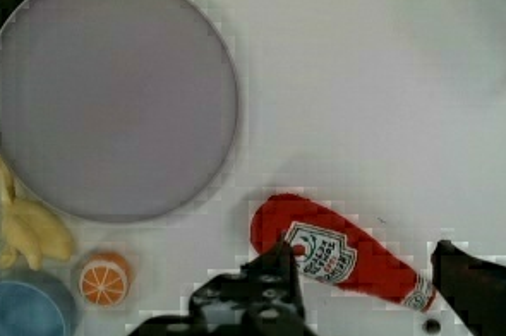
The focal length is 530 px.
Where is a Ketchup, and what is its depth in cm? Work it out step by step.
Location: (338, 254)
Opposite edges: (255, 211), (433, 300)
Apparent size = sqrt((433 - 255)^2 + (300 - 211)^2) = 199 px
Physical size ≈ 19.7 cm
Distance from the camera = focal length * physical size / apparent size = 530 * 19.7 / 199 = 52.5 cm
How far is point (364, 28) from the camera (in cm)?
52.7
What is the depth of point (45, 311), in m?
0.53
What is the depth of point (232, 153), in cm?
52.9
